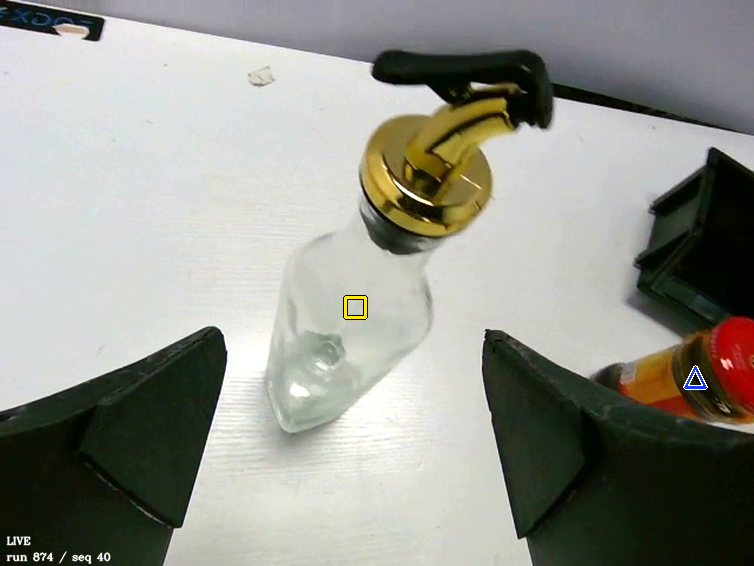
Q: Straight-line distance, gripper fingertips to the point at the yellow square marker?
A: 2.3 centimeters.
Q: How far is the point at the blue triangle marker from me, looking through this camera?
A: 30.6 centimeters.
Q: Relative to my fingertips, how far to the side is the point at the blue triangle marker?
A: Right by 22.4 centimeters.
